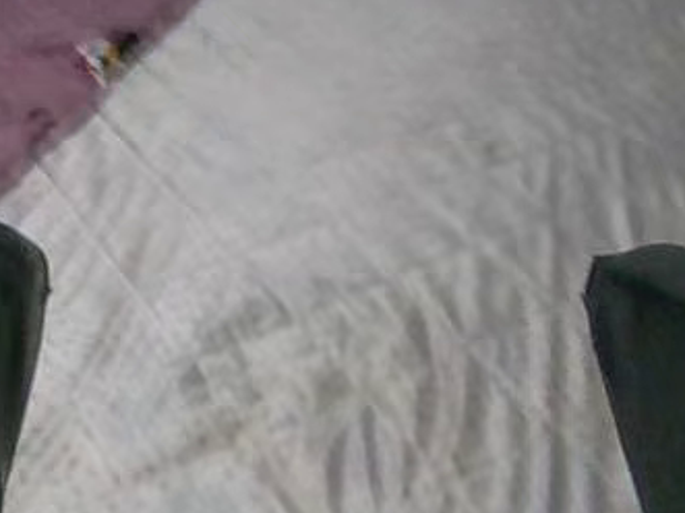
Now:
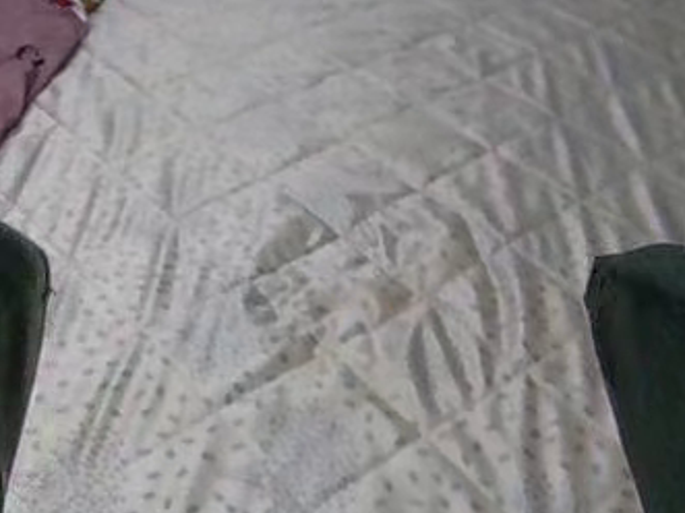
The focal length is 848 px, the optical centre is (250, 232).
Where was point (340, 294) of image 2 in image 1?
[279, 382]
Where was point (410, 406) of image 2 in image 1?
[316, 508]
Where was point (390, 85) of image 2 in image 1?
[387, 170]
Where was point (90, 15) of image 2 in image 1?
[111, 81]
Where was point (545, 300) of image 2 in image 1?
[488, 411]
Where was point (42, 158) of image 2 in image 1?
[29, 218]
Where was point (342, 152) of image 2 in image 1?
[320, 235]
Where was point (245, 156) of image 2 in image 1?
[221, 231]
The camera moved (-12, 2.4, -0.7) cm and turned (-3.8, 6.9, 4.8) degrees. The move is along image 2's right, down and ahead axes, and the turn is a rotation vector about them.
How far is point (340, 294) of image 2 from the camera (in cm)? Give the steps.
Same point in image 1: (279, 382)
Lens distortion: small
With the camera's turn undone = (279, 382) rotated by (3.8, -6.9, -4.8) degrees = (187, 326)
Parallax in x = 187 - 340 = -153 px
Pixels from centre = 187 - 250 = -63 px
Depth = (focal length * move right - pixels from centre * move ahead) / parallax = (848 * (-12) - (-63) * (-0.7)) / (-153) = (-10176 - 44.1) / (-153) = -10220.1 / (-153) = 66.8 cm
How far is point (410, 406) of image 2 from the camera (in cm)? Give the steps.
Same point in image 1: (316, 508)
Lens distortion: small
With the camera's turn undone = (316, 508) rotated by (3.8, -6.9, -4.8) degrees = (234, 444)
Parallax in x = 234 - 410 = -176 px
Pixels from centre = 234 - 250 = -16 px
Depth = (focal length * move right - pixels from centre * move ahead) / parallax = (848 * (-12) - (-16) * (-0.7)) / (-176) = (-10176 - 11.2) / (-176) = -10187.2 / (-176) = 57.9 cm
